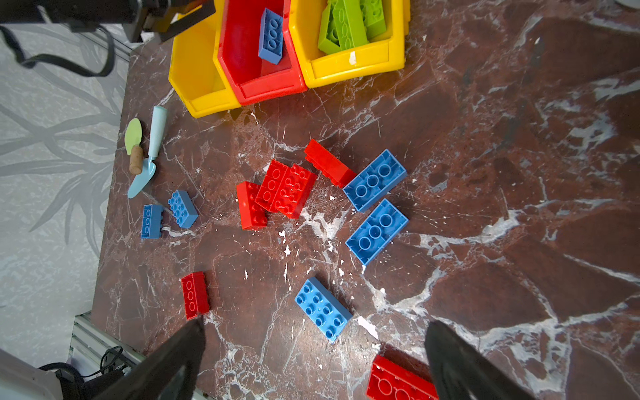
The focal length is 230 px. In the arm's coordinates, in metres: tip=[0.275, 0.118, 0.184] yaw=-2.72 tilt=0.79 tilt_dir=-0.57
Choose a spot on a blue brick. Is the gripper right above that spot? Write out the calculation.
Blue brick: at (327, 313)
Spot straight below the gripper: (390, 277)
Offset right in the picture ≈ -0.067 m
Offset up in the picture ≈ -0.040 m
Picture right, in the arm's axes = (cos(yaw), sin(yaw)) = (cos(-2.72), sin(-2.72)) = (-0.912, -0.409)
Picture up, in the arm's axes = (-sin(yaw), cos(yaw)) = (0.409, -0.912)
Move = offset right × picture right + offset up × picture up = -0.067 × (-0.912, -0.409) + (-0.040) × (0.409, -0.912) = (0.045, 0.064) m
Goal = tip + move = (0.275, 0.118) + (0.045, 0.064) = (0.320, 0.182) m
Length of the move = √(0.045² + 0.064²) = 0.078 m
Lined up (within 0.02 m)? 0.078 ≥ 0.02, so no
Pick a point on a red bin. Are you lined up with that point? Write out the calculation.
Red bin: at (261, 81)
Spot straight below the gripper: (390, 277)
Offset right in the picture ≈ -0.155 m
Offset up in the picture ≈ 0.245 m
Picture right, in the arm's axes = (cos(yaw), sin(yaw)) = (cos(-2.72), sin(-2.72)) = (-0.912, -0.409)
Picture up, in the arm's axes = (-sin(yaw), cos(yaw)) = (0.409, -0.912)
Move = offset right × picture right + offset up × picture up = -0.155 × (-0.912, -0.409) + 0.245 × (0.409, -0.912) = (0.242, -0.160) m
Goal = tip + move = (0.275, 0.118) + (0.242, -0.160) = (0.517, -0.042) m
Length of the move = √(0.242² + (-0.160)²) = 0.290 m
Lined up (within 0.02 m)? 0.290 ≥ 0.02, so no
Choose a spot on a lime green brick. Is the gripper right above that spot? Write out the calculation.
Lime green brick: at (347, 15)
Spot straight below the gripper: (390, 277)
Offset right in the picture ≈ -0.023 m
Offset up in the picture ≈ 0.273 m
Picture right, in the arm's axes = (cos(yaw), sin(yaw)) = (cos(-2.72), sin(-2.72)) = (-0.912, -0.409)
Picture up, in the arm's axes = (-sin(yaw), cos(yaw)) = (0.409, -0.912)
Move = offset right × picture right + offset up × picture up = -0.023 × (-0.912, -0.409) + 0.273 × (0.409, -0.912) = (0.133, -0.240) m
Goal = tip + move = (0.275, 0.118) + (0.133, -0.240) = (0.408, -0.122) m
Length of the move = √(0.133² + (-0.240)²) = 0.274 m
Lined up (within 0.02 m)? 0.274 ≥ 0.02, so no
